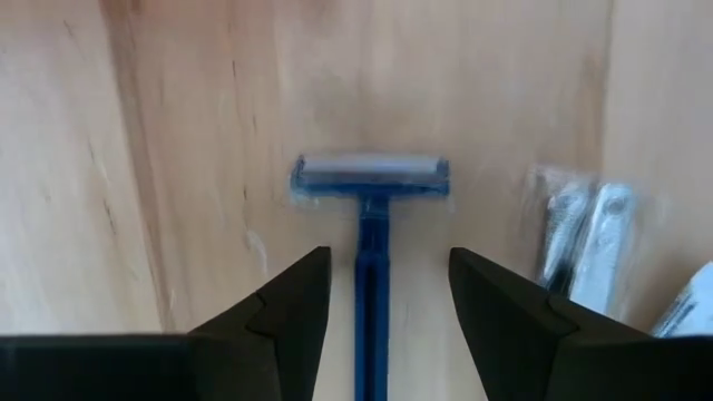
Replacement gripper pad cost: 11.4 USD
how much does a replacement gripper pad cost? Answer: A replacement gripper pad costs 11.4 USD.
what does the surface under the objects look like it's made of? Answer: Light wood
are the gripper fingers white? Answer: No, they're black.
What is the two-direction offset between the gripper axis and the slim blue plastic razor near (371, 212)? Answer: Left by 7 mm, up by 17 mm.
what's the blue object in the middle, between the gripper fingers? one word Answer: Razor
